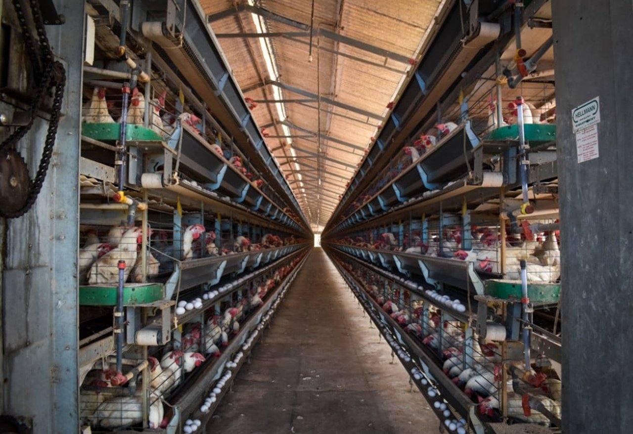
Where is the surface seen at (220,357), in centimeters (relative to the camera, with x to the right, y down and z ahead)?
(-92, 135, 340)

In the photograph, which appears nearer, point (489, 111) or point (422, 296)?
point (489, 111)

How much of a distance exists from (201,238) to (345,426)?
2187mm

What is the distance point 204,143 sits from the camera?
2.94m

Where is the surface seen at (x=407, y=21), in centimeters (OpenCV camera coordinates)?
(122, -261, 475)

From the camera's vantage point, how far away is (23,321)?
151 centimetres

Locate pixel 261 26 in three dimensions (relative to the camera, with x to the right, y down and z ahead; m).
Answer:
(-1.00, -3.47, 6.45)

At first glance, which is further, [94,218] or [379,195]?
[379,195]

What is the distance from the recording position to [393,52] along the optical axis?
5.41 m

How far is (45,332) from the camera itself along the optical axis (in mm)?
1622

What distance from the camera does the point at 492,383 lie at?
8.17 ft

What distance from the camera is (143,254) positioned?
229 cm

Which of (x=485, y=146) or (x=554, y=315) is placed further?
(x=554, y=315)

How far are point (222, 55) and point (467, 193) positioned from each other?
2.42 meters

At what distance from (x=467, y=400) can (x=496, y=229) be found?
47.0 inches

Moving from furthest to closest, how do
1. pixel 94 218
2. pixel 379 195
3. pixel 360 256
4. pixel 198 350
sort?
pixel 360 256 → pixel 379 195 → pixel 198 350 → pixel 94 218

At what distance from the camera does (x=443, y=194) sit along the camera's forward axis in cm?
285

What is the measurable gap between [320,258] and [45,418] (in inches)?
963

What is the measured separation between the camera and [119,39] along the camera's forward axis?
82.8 inches

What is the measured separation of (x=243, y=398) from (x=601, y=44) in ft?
12.5

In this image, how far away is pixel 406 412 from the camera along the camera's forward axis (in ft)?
11.0

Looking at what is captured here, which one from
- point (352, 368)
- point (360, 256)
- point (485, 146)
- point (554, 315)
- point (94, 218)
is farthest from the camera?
point (360, 256)

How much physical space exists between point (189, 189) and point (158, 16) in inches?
45.4
